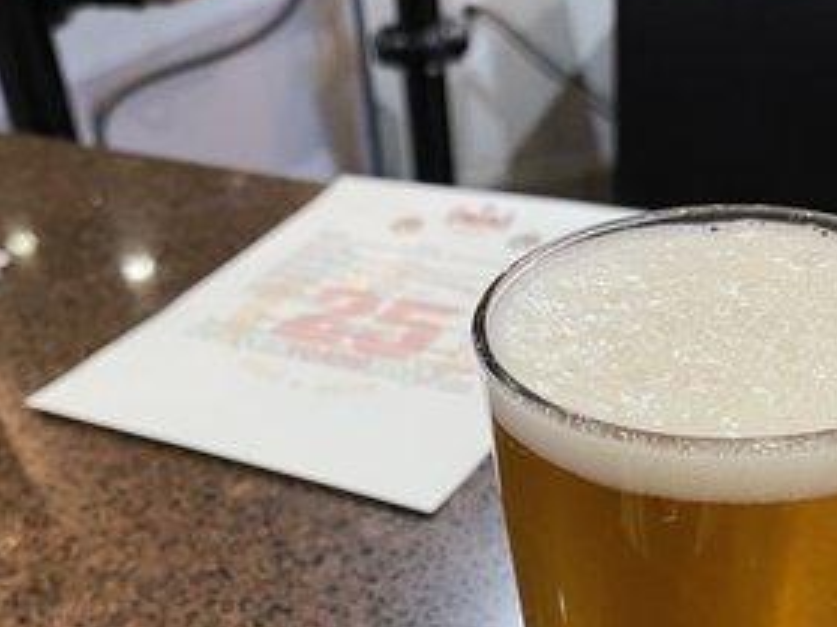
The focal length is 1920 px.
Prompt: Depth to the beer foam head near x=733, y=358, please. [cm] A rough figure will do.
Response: 35

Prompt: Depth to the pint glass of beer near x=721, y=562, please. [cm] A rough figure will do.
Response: 34

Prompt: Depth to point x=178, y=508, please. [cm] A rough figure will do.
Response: 54

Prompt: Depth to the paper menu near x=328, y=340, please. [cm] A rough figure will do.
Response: 61

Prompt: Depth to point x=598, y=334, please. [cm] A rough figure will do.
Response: 36

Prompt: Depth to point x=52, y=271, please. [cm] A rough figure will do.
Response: 69

